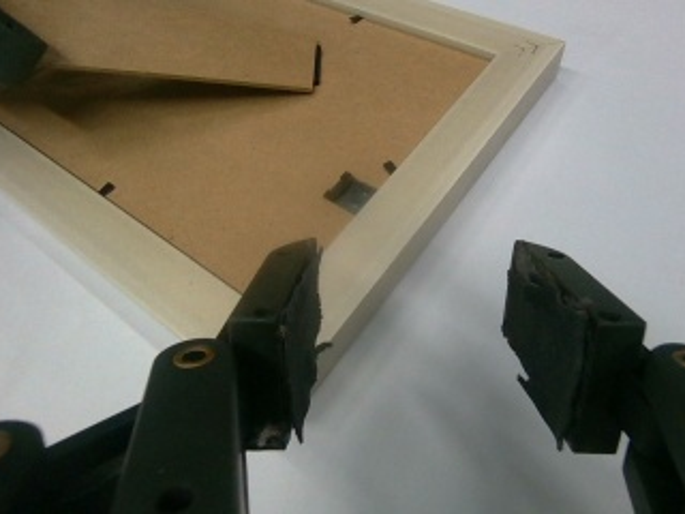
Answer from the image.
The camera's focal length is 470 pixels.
**Check: the point at (641, 150) nearer than 10 centimeters to camera? Write 1 for yes and 0 for no.**
0

**Check: the point at (632, 365) nearer than 10 centimeters to camera? Write 1 for yes and 0 for no.**
1

**Check: the point at (373, 202) nearer than 10 centimeters to camera? Write 1 for yes and 0 for no.**
0

